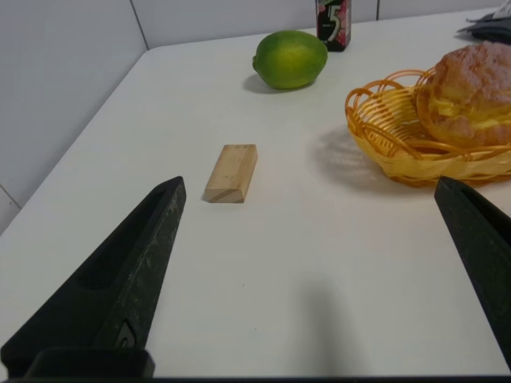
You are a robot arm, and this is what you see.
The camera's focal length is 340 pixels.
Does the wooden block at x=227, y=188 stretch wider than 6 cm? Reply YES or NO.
NO
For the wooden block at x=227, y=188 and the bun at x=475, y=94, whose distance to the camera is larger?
The wooden block is further away.
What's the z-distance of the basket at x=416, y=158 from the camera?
The camera is 23.4 cm from the basket at x=416, y=158.
